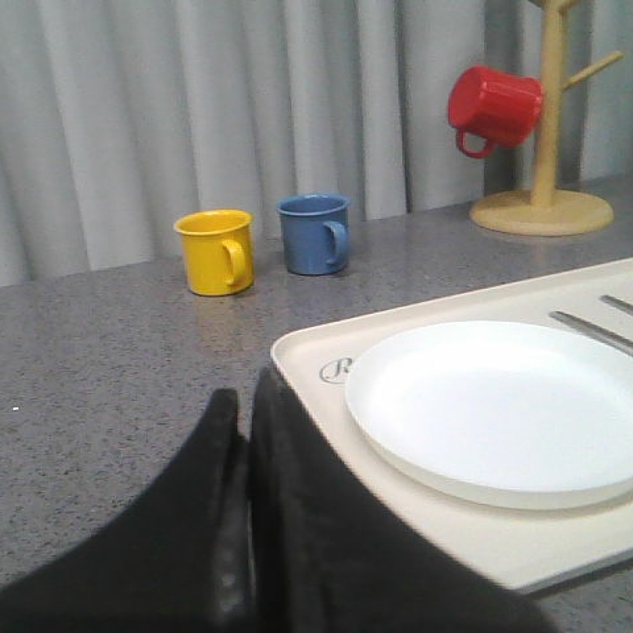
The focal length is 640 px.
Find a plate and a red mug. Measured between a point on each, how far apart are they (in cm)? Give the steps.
Plate: pixel (503, 414), depth ≈ 39.8 cm
Red mug: pixel (495, 104), depth ≈ 66.3 cm
Offset in the image plane ≈ 27.9 cm
Depth offset = 66.3 - 39.8 = 26.5 cm
Total distance = sqrt(offset in the image plane^2 + depth offset^2) = sqrt(27.9^2 + 26.5^2) = 38.5 cm
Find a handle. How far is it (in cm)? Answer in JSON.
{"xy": [339, 231], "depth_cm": 62.9}
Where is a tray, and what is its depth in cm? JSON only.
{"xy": [529, 550], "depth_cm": 30.2}
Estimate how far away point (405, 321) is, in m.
0.532
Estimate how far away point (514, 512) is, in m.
0.324
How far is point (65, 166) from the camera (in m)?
0.717
